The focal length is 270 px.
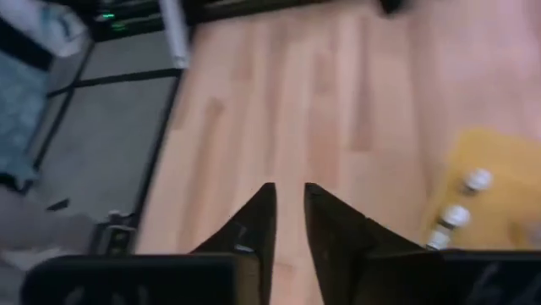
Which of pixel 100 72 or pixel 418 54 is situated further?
pixel 100 72

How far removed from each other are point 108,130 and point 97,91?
0.404 m

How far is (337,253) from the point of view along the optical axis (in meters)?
0.076

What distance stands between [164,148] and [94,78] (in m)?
2.030

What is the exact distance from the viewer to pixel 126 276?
35 mm

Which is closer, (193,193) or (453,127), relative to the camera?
(453,127)

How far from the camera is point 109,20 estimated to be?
600 millimetres

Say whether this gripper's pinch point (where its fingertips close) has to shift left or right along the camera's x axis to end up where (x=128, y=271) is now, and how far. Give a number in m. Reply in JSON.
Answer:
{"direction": "left", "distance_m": 0.028}

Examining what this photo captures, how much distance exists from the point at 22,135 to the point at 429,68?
2.435m

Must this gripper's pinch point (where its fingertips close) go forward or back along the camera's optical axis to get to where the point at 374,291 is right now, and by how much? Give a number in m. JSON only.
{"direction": "back", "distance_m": 0.053}

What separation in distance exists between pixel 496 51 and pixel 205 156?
1.362 ft

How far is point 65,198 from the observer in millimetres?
1623

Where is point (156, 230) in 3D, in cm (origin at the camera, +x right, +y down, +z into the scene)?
(-15.8, 11.2, 38.5)

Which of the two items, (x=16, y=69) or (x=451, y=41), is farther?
(x=16, y=69)

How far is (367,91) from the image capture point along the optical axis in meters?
0.378

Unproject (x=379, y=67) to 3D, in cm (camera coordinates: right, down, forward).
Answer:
(15.8, -11.8, 38.9)

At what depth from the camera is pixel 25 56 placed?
1.998 metres

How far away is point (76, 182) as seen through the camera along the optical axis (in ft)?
5.407

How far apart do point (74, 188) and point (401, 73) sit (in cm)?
187.6

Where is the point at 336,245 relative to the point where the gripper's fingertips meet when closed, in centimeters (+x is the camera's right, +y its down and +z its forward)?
(0.8, 0.8, -3.3)

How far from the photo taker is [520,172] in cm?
28.1

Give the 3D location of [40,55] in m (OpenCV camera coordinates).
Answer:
(-1.782, -0.737, 2.113)

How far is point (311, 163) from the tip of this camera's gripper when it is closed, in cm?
25.5

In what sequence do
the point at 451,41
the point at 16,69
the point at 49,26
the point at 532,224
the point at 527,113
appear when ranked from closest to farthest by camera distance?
the point at 532,224
the point at 527,113
the point at 451,41
the point at 16,69
the point at 49,26

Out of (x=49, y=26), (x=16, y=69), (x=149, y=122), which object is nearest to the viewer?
(x=149, y=122)

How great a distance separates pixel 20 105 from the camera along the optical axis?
1.874 meters

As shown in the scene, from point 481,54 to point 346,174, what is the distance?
0.238m
